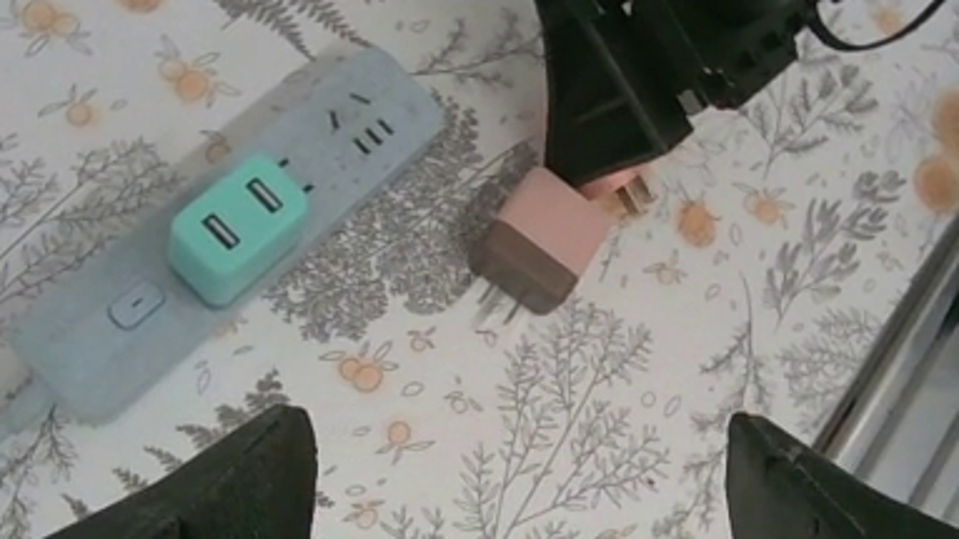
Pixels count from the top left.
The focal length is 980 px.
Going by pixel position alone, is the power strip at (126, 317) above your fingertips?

yes

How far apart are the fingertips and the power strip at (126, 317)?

22.0 cm

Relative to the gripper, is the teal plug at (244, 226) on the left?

yes

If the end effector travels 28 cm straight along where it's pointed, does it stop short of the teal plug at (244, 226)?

no

